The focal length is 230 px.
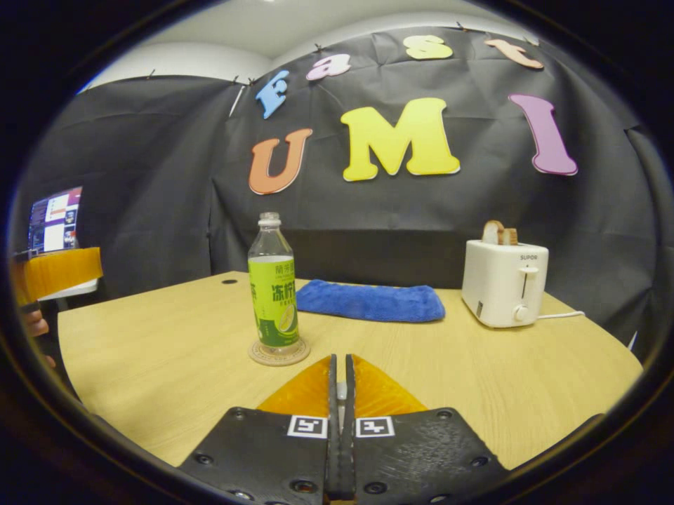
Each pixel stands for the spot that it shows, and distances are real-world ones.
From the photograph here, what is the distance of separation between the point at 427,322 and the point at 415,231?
0.995ft

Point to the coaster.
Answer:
[277,353]

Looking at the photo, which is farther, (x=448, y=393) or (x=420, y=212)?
(x=420, y=212)

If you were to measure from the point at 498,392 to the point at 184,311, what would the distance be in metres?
0.606

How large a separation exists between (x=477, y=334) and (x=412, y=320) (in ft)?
0.424

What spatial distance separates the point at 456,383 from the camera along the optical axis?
191mm

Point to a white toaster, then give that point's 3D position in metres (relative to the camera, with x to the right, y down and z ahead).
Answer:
(505,283), at (0.281, 0.056, 0.293)

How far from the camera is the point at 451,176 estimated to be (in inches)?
20.64

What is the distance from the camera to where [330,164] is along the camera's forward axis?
71.6 cm

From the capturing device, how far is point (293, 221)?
779mm

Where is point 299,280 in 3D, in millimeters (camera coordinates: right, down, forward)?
(-125, 106, 732)

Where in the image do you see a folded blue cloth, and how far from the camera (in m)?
[371, 300], 0.475 m

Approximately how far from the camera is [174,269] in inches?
33.49

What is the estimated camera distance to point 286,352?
0.898ft

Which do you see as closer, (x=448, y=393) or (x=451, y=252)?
(x=448, y=393)

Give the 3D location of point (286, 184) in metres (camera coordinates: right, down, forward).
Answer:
(-0.195, -0.292, 0.805)

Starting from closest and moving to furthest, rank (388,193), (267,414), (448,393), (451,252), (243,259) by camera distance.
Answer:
(267,414)
(448,393)
(451,252)
(388,193)
(243,259)

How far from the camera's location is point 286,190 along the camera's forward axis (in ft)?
2.632

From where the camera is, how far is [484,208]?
0.485 m

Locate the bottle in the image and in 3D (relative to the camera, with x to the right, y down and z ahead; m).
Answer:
(273, 288), at (-0.075, 0.048, 0.255)

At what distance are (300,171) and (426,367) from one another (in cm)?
78.3
